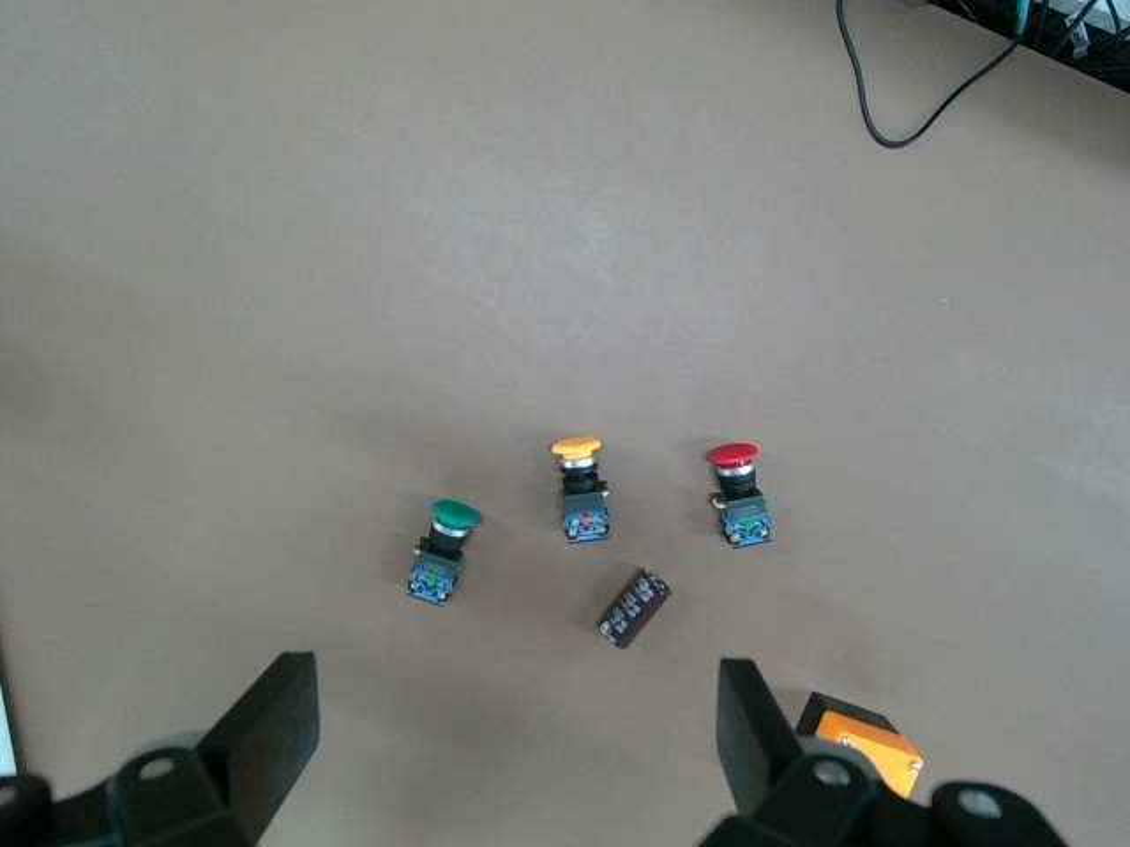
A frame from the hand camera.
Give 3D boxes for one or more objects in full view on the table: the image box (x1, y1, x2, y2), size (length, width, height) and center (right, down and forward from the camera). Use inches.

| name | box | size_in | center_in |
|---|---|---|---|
| small dark rectangular block | [599, 568, 671, 649] | [2.5, 1.2, 1.1] | [2.2, 5.8, 21.9] |

